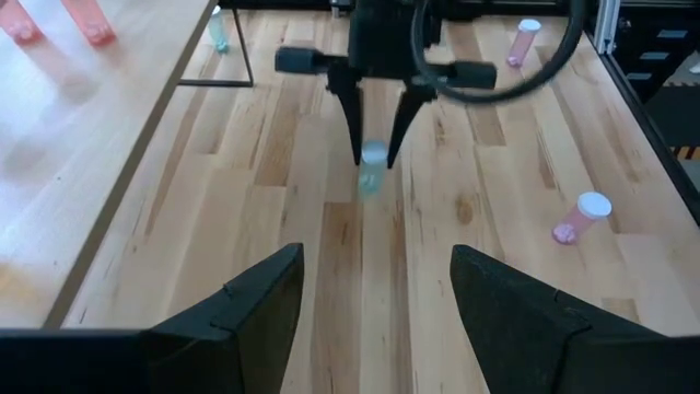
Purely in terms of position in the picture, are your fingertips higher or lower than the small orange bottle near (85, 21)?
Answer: lower
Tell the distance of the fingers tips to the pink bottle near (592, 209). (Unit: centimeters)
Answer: about 28.9cm
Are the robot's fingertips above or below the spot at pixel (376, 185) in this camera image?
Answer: below
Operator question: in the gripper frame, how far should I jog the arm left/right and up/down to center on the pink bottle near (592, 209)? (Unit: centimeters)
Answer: right 20.3cm, down 6.0cm
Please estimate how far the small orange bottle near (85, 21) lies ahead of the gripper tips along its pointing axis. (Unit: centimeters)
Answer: about 23.2cm
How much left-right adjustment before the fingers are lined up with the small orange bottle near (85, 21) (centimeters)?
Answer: left 23.6cm
